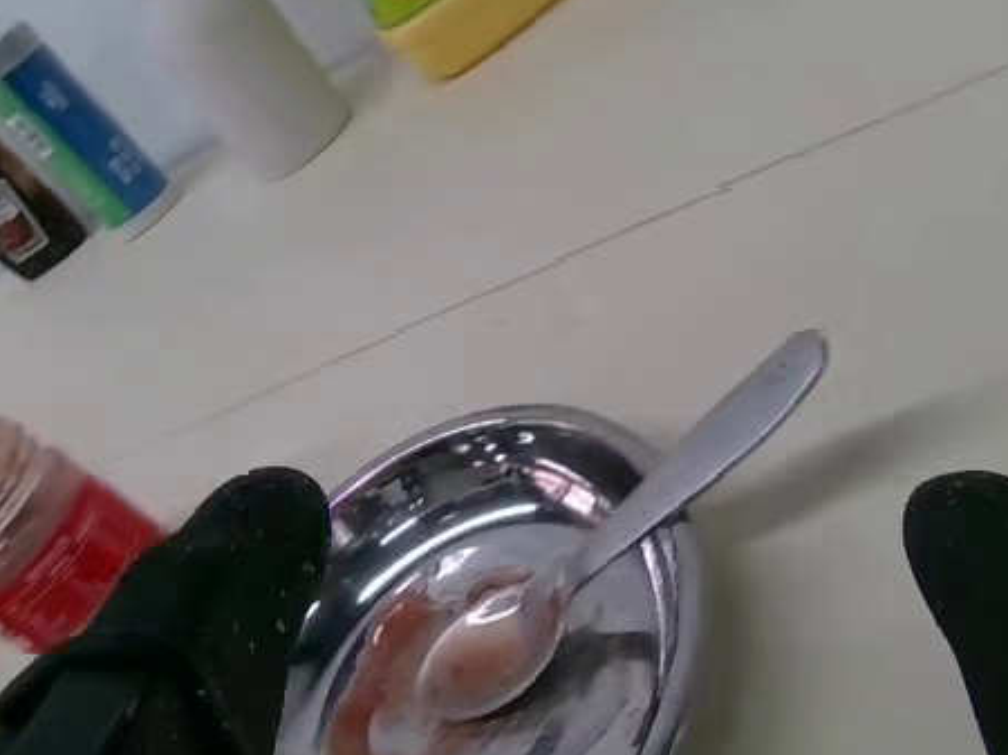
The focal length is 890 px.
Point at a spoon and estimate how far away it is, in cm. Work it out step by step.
Pixel: (601, 543)
Opposite edges: (434, 711), (813, 332)
Size in pixels = sqrt((813 - 434)**2 + (711 - 332)**2) = 536 px
Actual size ~ 12.4 cm
Depth = focal length * actual size / size in pixels = 890 * 12.4 / 536 = 20.6 cm
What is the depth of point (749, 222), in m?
0.277
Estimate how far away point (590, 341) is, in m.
0.281
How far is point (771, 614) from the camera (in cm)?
18.1
